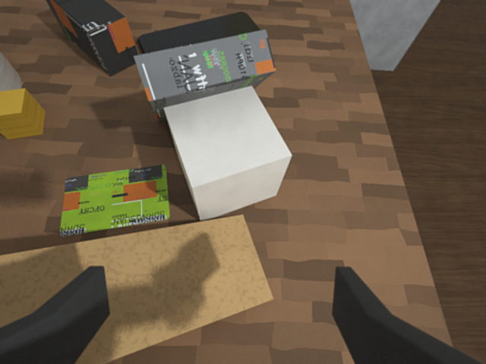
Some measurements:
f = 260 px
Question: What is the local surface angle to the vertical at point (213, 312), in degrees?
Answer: about 69°

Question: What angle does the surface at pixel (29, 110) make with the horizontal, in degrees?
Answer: about 90°

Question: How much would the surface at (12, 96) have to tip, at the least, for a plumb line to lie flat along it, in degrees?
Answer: about 90°

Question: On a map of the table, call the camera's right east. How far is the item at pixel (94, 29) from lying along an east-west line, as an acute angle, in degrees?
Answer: about 45°

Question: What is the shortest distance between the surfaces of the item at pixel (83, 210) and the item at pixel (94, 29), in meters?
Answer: about 0.12 metres

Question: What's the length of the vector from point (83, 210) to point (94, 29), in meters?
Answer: about 0.17 metres

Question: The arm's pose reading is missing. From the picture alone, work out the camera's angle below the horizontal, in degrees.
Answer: about 62°

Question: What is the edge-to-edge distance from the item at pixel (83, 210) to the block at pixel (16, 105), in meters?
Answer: about 0.06 metres

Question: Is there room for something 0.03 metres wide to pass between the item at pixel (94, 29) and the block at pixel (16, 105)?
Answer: yes

